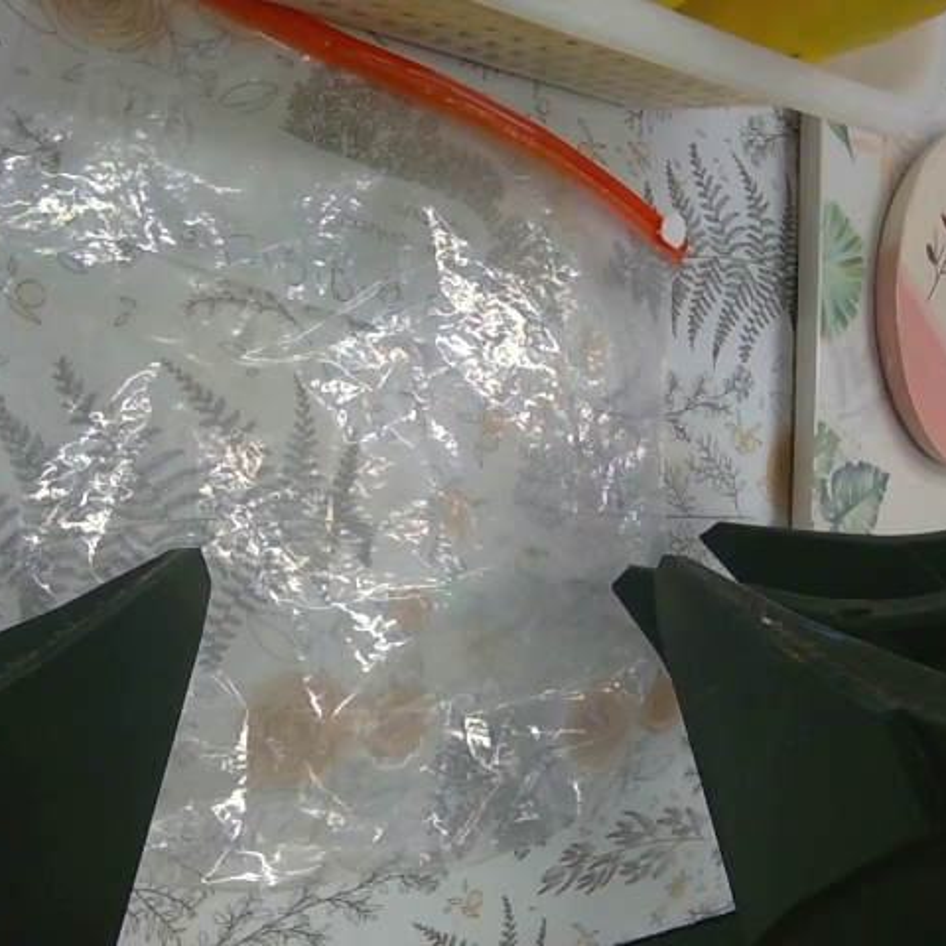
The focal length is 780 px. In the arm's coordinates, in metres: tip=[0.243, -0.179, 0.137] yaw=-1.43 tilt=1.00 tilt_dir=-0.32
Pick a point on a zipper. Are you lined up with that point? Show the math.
Zipper: pixel (472, 109)
Going straight down, the gripper lands at: (220, 527)
Error right in the picture ≈ 0.090 m
Error up in the picture ≈ 0.151 m
Picture right, in the arm's axes = (cos(yaw), sin(yaw)) = (cos(-1.43), sin(-1.43)) = (0.140, -0.990)
Picture up, in the arm's axes = (-sin(yaw), cos(yaw)) = (0.990, 0.140)
Move = error right × picture right + error up × picture up = 0.090 × (0.140, -0.990) + 0.151 × (0.990, 0.140) = (0.162, -0.068) m
Goal = tip + move = (0.243, -0.179) + (0.162, -0.068) = (0.405, -0.247) m
Length of the move = √(0.162² + (-0.068)²) = 0.176 m
Lined up (within 0.02 m)? 0.176 ≥ 0.02, so no
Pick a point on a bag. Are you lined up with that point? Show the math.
Bag: pixel (353, 434)
Going straight down, the gripper lands at: (220, 527)
Error right in the picture ≈ 0.047 m
Error up in the picture ≈ 0.031 m
Picture right, in the arm's axes = (cos(yaw), sin(yaw)) = (cos(-1.43), sin(-1.43)) = (0.140, -0.990)
Picture up, in the arm's axes = (-sin(yaw), cos(yaw)) = (0.990, 0.140)
Move = error right × picture right + error up × picture up = 0.047 × (0.140, -0.990) + 0.031 × (0.990, 0.140) = (0.037, -0.042) m
Goal = tip + move = (0.243, -0.179) + (0.037, -0.042) = (0.280, -0.221) m
Length of the move = √(0.037² + (-0.042)²) = 0.056 m
Lined up (within 0.02 m)? 0.056 ≥ 0.02, so no
